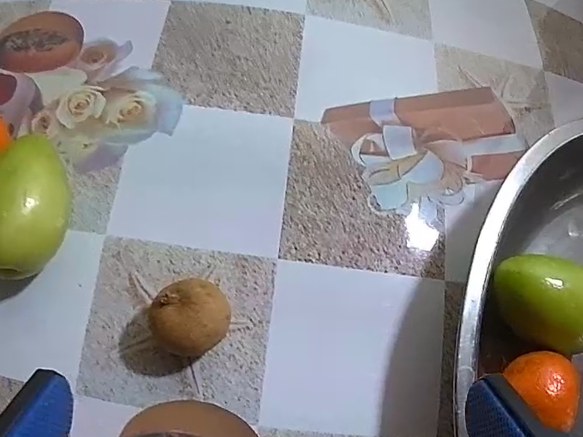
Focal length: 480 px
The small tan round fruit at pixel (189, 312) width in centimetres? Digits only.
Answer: 2.7
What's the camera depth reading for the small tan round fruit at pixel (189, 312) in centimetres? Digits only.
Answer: 14.9
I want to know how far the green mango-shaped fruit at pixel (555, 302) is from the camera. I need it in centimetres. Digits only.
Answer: 14.6
